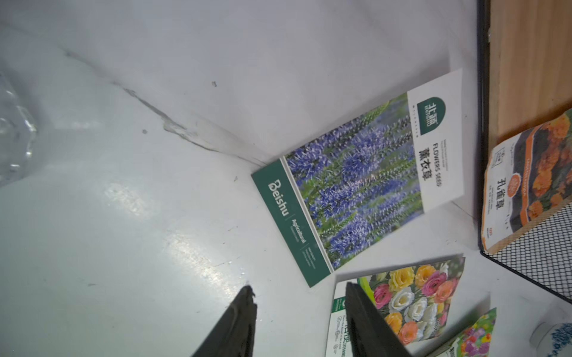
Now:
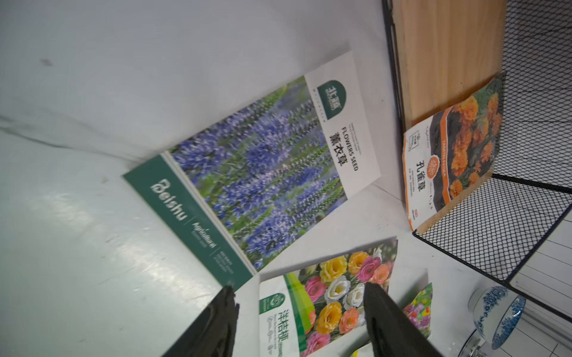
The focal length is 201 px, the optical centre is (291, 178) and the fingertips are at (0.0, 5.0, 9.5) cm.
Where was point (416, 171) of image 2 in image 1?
[497, 189]
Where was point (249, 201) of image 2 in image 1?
[338, 206]
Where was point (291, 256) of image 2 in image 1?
[365, 261]
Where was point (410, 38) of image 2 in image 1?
[505, 56]
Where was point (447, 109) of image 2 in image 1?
[537, 127]
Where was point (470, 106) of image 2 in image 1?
[561, 123]
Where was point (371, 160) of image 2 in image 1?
[456, 177]
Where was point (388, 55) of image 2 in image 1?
[476, 72]
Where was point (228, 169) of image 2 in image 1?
[326, 175]
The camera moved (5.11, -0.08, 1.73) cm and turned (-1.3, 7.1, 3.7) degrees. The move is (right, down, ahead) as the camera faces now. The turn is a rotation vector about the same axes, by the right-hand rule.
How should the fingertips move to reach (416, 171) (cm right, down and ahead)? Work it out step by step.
In image 1: (497, 189)
Lens distortion: small
With the camera's turn undone = (497, 189) rotated by (1.3, -7.1, -3.7) degrees = (452, 172)
Shift in x = 452 - 416 = 36 px
Pixels from centre = 452 - 291 = 161 px
Depth = (focal length * move right - pixels from centre * move ahead) / shift = (201 * 5.11 - 161 * 1.73) / 36 = (1027.11 - 278.53) / 36 = 748.58 / 36 = 20.8 cm
Right of the camera = (x - centre x) * depth / focal length = (416 - 291) * 20.8 / 201 = 12.9 cm
Down from the camera = (y - centre y) * depth / focal length = (171 - 178) * 20.8 / 201 = -0.7 cm
Offset = (right, down, depth) - fingertips = (12.9, -0.7, 20.8) - (0.0, 5.0, 9.5) = (12.9, -5.7, 11.3) cm
Between the fingers? no
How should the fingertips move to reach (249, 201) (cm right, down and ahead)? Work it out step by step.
In image 1: (338, 206)
Lens distortion: small
With the camera's turn undone = (338, 206) rotated by (1.3, -7.1, -3.7) degrees = (314, 199)
Shift in x = 314 - 249 = 65 px
Pixels from centre = 314 - 291 = 23 px
Depth = (focal length * move right - pixels from centre * move ahead) / shift = (201 * 5.11 - 23 * 1.73) / 65 = (1027.11 - 39.79) / 65 = 987.32 / 65 = 15.2 cm
Right of the camera = (x - centre x) * depth / focal length = (249 - 291) * 15.2 / 201 = -3.2 cm
Down from the camera = (y - centre y) * depth / focal length = (201 - 178) * 15.2 / 201 = 1.7 cm
Offset = (right, down, depth) - fingertips = (-3.2, 1.7, 15.2) - (0.0, 5.0, 9.5) = (-3.2, -3.3, 5.7) cm
Between the fingers? no
